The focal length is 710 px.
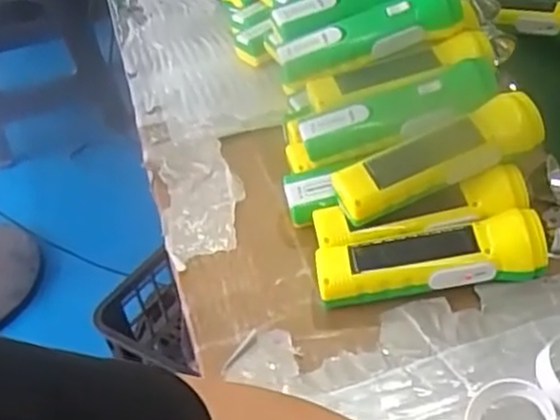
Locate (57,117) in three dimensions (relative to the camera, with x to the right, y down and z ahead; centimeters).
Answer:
(-57.3, -24.3, 193.8)

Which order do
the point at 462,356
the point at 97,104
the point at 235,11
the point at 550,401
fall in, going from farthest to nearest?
the point at 97,104, the point at 235,11, the point at 462,356, the point at 550,401

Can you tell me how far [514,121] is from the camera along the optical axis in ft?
1.732

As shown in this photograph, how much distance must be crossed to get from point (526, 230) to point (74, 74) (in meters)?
1.633

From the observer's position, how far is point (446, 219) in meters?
0.517

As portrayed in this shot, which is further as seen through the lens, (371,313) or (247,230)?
(247,230)

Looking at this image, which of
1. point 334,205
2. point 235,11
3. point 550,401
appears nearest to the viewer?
point 550,401

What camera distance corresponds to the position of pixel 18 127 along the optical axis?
1.957 m

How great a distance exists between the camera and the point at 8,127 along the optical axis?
197.1 cm

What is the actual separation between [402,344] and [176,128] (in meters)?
0.329

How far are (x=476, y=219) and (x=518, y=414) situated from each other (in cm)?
14.3

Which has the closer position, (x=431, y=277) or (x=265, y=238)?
(x=431, y=277)

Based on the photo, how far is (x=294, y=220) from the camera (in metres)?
0.569

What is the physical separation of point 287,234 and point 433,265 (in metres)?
0.137

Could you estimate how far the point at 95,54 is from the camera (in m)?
1.876

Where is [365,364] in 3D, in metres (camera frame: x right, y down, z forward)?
(0.057, 0.103, 0.474)

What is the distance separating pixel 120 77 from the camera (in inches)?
74.60

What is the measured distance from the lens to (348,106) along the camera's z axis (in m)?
0.565

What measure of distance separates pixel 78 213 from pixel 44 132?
0.239 metres

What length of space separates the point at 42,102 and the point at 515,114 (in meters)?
1.640

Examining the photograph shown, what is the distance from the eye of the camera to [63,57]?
6.269ft

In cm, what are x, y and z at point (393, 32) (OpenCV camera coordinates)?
(9.7, -15.1, 59.5)
